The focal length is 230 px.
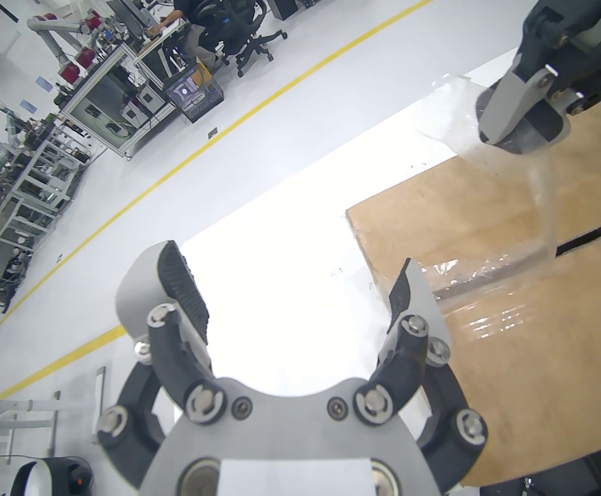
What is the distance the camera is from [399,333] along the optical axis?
0.269ft

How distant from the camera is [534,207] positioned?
0.546ft

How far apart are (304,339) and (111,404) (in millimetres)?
1785

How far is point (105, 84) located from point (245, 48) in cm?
182.1

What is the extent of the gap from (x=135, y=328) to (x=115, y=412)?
0.028m

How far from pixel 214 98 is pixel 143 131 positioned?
1.167 metres

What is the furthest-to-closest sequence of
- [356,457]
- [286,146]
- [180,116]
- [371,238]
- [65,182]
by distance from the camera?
[65,182], [180,116], [286,146], [371,238], [356,457]

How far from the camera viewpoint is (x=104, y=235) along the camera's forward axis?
7.964 ft

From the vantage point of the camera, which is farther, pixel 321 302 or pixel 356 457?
pixel 321 302

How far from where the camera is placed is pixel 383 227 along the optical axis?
22.2 centimetres

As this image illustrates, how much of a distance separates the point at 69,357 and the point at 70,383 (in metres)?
0.255

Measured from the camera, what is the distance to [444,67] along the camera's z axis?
1277 millimetres

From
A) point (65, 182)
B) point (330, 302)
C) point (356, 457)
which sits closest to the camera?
point (356, 457)

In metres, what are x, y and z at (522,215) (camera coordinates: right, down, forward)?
(0.185, -0.028, 0.169)

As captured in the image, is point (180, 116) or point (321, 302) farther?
point (180, 116)

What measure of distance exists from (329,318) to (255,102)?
234.1 centimetres

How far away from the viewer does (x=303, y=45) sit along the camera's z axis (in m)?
2.164

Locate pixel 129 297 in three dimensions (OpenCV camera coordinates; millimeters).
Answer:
(-61, 18, 82)

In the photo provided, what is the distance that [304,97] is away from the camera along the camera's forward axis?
177.0cm

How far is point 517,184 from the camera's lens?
17.9 cm

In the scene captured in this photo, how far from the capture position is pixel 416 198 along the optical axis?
0.715ft

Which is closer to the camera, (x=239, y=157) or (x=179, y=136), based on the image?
(x=239, y=157)

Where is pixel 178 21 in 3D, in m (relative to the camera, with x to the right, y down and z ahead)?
(-1.189, -2.381, 2.137)
